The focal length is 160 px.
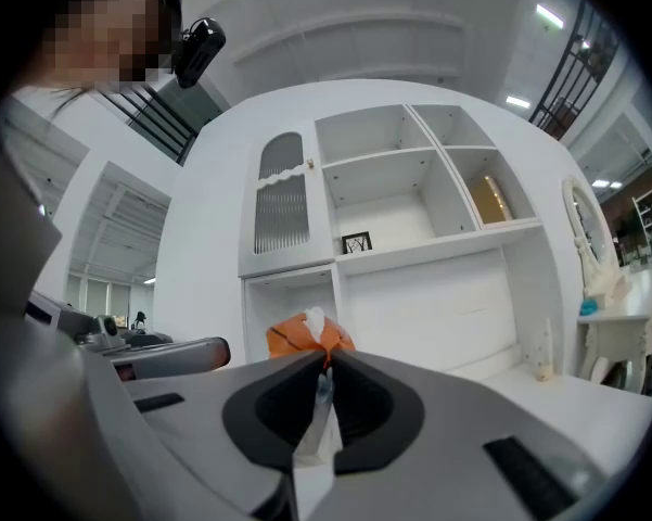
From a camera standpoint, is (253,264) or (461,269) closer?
(253,264)

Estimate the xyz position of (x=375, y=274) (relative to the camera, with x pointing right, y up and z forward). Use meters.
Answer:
(0.193, -0.052, 0.614)

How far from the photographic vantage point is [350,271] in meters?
0.54

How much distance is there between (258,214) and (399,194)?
1.841 ft

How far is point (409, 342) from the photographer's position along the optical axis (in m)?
0.52

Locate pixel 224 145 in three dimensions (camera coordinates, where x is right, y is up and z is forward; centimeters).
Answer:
(-88.7, 98.7, 112.9)

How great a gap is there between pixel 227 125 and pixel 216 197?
1091 mm

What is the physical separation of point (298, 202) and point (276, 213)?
0.08m

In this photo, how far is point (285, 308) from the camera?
0.64 m

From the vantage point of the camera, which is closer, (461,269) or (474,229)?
(474,229)

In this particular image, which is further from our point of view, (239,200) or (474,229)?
(239,200)

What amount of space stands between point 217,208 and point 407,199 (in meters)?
1.06

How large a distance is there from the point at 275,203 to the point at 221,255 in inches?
20.77

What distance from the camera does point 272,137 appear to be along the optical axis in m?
0.59

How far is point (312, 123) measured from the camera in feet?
1.79

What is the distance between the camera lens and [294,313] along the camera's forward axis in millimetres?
640

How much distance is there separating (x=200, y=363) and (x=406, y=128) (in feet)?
2.93

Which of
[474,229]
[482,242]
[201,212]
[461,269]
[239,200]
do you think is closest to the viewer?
[474,229]

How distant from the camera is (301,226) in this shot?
0.45 metres

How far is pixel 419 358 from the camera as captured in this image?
0.50 meters

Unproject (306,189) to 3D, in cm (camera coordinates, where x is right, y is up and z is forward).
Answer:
(-5.9, 21.2, 46.7)

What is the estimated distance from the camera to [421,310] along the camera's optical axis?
537 mm

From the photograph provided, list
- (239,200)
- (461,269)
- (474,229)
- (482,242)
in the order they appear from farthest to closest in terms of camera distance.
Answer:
(239,200) → (461,269) → (482,242) → (474,229)
